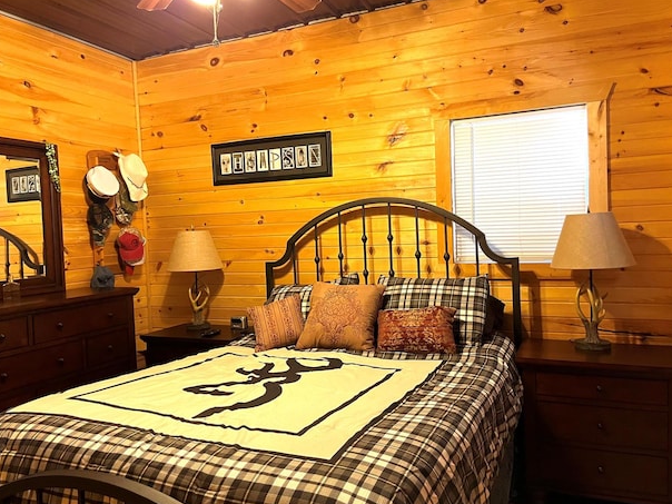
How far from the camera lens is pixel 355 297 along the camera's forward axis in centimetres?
282

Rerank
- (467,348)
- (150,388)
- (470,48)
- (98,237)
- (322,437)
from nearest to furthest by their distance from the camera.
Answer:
(322,437) < (150,388) < (467,348) < (470,48) < (98,237)

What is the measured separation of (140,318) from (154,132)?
4.42ft

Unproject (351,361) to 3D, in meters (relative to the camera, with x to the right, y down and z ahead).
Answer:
(0.07, 0.49, 2.51)

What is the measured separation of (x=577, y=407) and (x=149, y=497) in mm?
1909

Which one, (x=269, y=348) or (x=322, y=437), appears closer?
(x=322, y=437)

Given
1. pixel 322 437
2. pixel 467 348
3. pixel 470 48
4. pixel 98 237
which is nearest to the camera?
pixel 322 437

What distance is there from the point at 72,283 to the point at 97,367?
631 mm

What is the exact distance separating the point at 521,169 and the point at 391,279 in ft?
3.02

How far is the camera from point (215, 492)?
4.50 feet

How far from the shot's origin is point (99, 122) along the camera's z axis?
3.77 m

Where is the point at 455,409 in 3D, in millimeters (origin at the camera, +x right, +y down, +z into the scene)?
(388, 512, 1831)

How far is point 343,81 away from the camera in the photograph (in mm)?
3417

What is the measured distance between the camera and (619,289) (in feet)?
9.34

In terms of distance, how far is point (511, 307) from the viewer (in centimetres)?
305

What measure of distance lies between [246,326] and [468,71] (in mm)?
1987

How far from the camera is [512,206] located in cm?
306

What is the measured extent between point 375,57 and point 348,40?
0.68 ft

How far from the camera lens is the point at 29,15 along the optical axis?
3.19m

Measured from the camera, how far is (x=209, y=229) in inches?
152

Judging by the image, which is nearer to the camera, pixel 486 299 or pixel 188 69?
pixel 486 299

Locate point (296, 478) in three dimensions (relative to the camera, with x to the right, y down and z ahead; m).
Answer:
(-0.09, 0.54, 1.35)

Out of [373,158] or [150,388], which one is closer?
[150,388]
